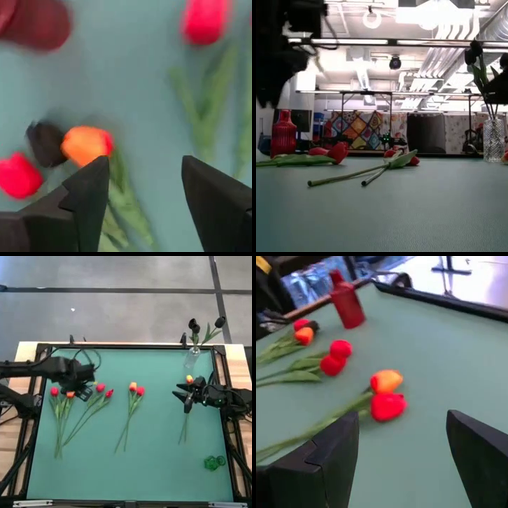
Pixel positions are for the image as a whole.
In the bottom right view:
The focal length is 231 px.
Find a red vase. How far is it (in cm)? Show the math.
Location: (346, 298)
Edge pixels: (333, 270), (355, 327)
Size in the image = √((355 - 333)² + (327 - 270)²) = 61 px
True size ≈ 13.0 cm
Distance = focal length · true size / size in the image = 231 · 13.0 / 61 = 49.2 cm
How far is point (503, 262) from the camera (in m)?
2.91
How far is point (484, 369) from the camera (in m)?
0.32
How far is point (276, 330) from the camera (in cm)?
64.5
